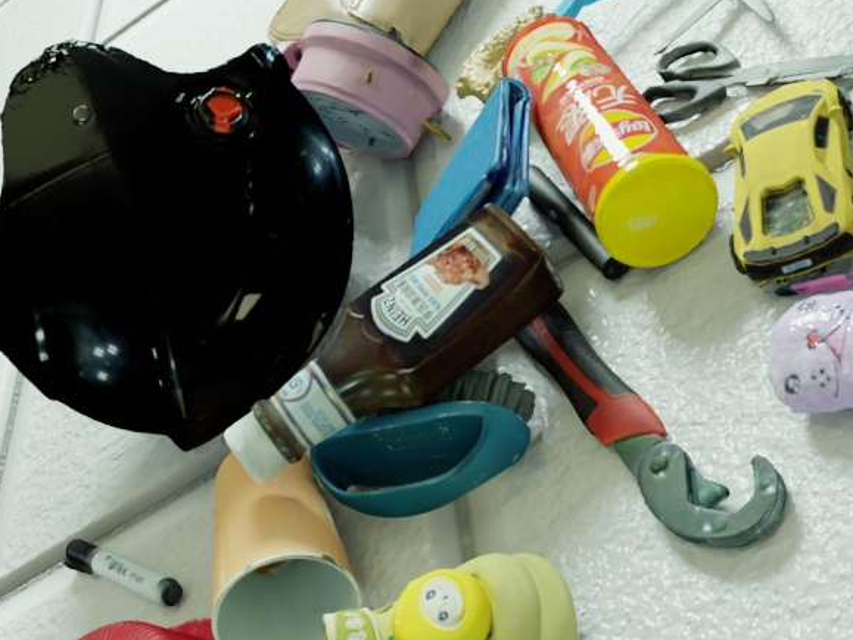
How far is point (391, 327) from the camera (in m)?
0.71
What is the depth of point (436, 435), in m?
0.72
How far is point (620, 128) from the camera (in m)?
0.80
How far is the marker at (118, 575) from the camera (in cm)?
86.2
